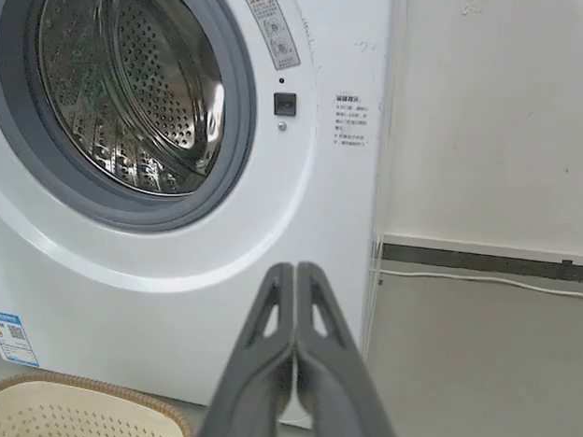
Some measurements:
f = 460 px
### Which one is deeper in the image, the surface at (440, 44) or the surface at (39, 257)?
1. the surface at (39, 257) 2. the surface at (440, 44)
2

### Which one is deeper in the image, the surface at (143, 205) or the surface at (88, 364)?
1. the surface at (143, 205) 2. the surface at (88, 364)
2

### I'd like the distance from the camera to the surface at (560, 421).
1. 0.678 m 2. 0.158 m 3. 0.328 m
1

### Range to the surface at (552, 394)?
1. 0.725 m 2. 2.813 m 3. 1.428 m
1

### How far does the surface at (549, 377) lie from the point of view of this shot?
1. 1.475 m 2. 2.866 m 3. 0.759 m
3

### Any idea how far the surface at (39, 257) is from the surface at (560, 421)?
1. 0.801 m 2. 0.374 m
1

